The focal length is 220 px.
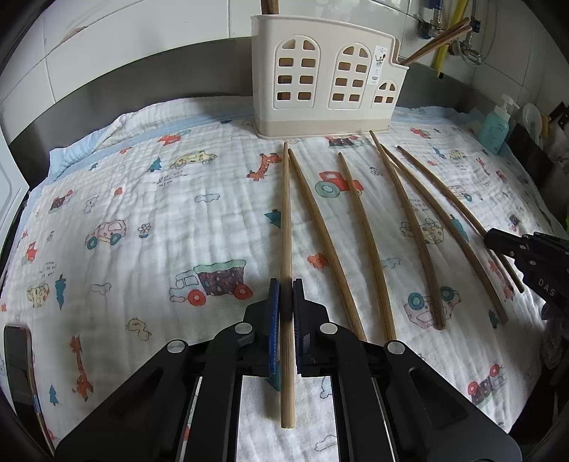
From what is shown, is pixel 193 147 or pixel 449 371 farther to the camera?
pixel 193 147

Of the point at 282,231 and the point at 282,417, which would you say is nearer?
the point at 282,417

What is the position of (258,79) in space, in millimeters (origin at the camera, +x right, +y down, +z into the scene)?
(-30, -154, 186)

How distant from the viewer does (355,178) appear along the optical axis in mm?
198

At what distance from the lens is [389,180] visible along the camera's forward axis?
19.9 cm

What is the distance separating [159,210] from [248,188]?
79mm

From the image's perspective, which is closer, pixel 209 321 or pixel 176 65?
pixel 209 321

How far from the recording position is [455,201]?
0.622 ft

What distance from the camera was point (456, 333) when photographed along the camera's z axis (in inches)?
4.28

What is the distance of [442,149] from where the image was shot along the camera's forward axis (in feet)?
0.87

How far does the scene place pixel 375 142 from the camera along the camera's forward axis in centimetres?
23.5

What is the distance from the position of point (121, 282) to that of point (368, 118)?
1.018ft

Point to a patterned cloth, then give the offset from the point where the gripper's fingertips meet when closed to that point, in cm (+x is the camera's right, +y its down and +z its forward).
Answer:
(125,199), offset (-15.6, -6.4, 3.7)

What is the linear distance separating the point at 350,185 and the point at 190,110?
9.51 inches

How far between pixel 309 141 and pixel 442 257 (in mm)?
180

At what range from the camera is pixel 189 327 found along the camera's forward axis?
110 millimetres

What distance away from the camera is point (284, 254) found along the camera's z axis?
0.463ft

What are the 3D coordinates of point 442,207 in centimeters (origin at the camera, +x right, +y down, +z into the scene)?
(15.8, -2.2, 18.2)

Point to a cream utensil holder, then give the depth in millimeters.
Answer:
(320, 78), 183 millimeters
